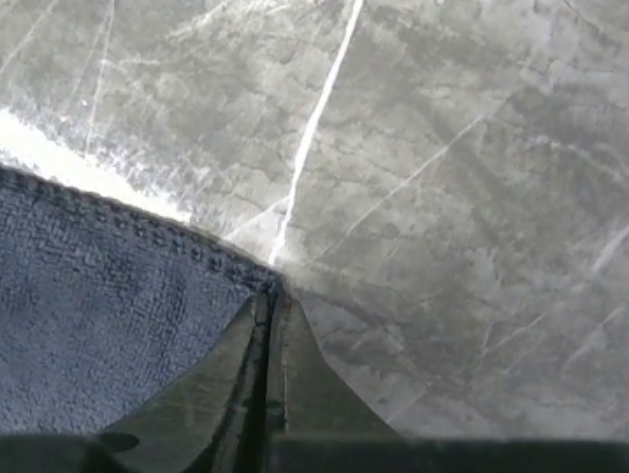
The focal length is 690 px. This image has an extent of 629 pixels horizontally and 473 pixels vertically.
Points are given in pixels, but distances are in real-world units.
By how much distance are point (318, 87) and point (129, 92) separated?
0.040m

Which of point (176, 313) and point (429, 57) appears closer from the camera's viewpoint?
point (429, 57)

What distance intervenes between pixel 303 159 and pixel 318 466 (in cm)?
11.2

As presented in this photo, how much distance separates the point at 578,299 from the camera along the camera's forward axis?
0.467 ft

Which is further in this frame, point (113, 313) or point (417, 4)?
point (113, 313)

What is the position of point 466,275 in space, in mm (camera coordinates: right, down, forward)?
(31, 8, 144)

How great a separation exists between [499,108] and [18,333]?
121mm

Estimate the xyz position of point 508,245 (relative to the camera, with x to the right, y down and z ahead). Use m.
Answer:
(0.039, 0.002, 0.141)

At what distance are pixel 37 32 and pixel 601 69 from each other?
0.113m

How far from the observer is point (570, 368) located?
147 millimetres

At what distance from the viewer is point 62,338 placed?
162 millimetres

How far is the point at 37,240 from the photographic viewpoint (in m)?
0.154

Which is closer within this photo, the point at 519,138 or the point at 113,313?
the point at 519,138

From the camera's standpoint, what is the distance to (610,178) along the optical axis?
0.135 metres

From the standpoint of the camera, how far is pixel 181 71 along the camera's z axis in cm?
14.0

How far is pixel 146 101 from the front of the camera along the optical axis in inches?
5.60

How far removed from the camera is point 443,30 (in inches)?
5.16

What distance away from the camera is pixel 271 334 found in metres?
0.119

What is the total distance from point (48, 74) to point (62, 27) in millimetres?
10

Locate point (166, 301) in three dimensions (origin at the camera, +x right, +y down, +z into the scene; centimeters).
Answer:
(-3.3, 1.5, 15.5)

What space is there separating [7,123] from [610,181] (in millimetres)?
126
